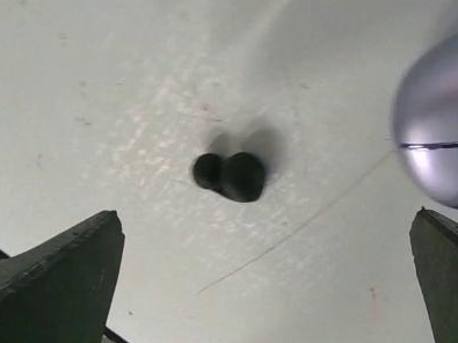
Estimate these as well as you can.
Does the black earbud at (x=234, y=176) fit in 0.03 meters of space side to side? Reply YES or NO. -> YES
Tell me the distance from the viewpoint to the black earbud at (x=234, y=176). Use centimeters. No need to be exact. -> 17 centimeters, roughly.
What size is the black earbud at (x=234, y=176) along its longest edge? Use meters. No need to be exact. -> It comes to about 0.03 meters.
